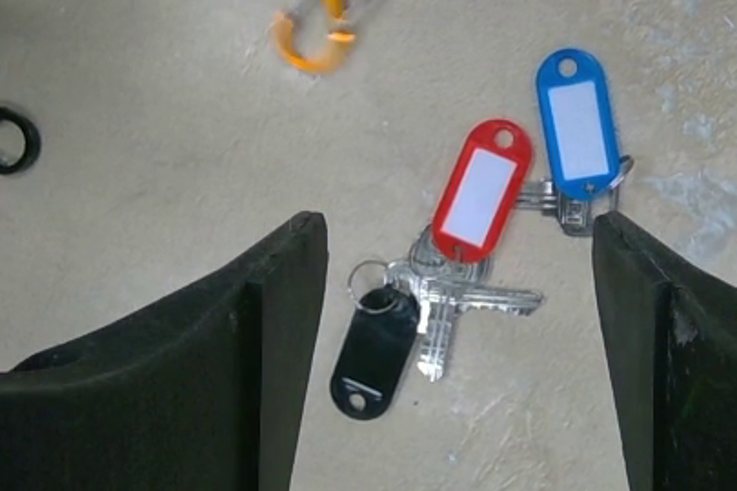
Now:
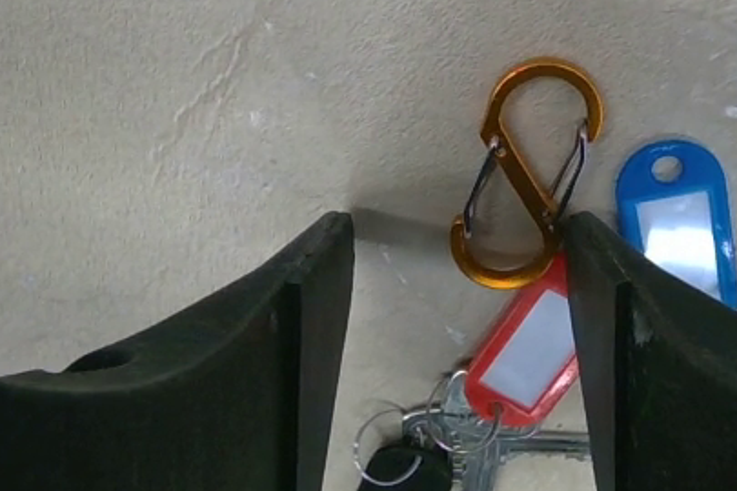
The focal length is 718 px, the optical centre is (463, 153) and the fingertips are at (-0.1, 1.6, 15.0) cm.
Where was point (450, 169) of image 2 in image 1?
[432, 68]
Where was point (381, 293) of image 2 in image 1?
[380, 160]
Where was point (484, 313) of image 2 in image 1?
[446, 175]
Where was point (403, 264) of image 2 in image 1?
[397, 138]
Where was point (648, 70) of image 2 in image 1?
[553, 4]
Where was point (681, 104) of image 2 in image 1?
[574, 26]
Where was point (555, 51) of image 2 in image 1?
out of view
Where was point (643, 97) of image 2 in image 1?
[551, 21]
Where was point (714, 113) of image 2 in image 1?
[595, 32]
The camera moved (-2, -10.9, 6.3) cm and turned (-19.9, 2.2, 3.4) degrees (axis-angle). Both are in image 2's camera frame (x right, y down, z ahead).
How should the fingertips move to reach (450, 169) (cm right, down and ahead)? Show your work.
In image 1: (432, 68)
Lens distortion: small
With the camera's turn undone = (432, 68) rotated by (19.9, -2.2, -3.4) degrees = (385, -205)
Shift in y = -205 − 169 = -374 px
Pixels from centre = -205 − 153 = -358 px
Depth = (focal length × move down − pixels from centre × move ahead) / shift = (718 × (-10.9) − (-358) × 6.3) / (-374) = (-7826.2 − (-2255.4)) / (-374) = -5570.8 / (-374) = 14.9 cm
Right of the camera = (x − centre x) × depth / focal length = (450 − 463) × 14.9 / 718 = -0.3 cm
Down from the camera = (y − centre y) × depth / focal length = (169 − 153) × 14.9 / 718 = 0.3 cm
From the fingertips = (right, down, depth) − fingertips = (-0.3, 0.3, 14.9) − (-0.1, 1.6, 15.0) = (-0.2, -1.3, -0.1) cm
Is that point where the fingertips would close? maybe
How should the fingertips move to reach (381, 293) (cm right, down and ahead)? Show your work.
In image 1: (380, 160)
Lens distortion: small
With the camera's turn undone = (380, 160) rotated by (19.9, -2.2, -3.4) degrees = (339, -93)
Shift in y = -93 − 293 = -386 px
Pixels from centre = -93 − 153 = -246 px
Depth = (focal length × move down − pixels from centre × move ahead) / shift = (718 × (-10.9) − (-246) × 6.3) / (-386) = (-7826.2 − (-1549.8)) / (-386) = -6276.4 / (-386) = 16.3 cm
Right of the camera = (x − centre x) × depth / focal length = (381 − 463) × 16.3 / 718 = -1.9 cm
Down from the camera = (y − centre y) × depth / focal length = (293 − 153) × 16.3 / 718 = 3.2 cm
From the fingertips = (right, down, depth) − fingertips = (-1.9, 3.2, 16.3) − (-0.1, 1.6, 15.0) = (-1.8, 1.6, 1.3) cm
Is that point where the fingertips would close? no
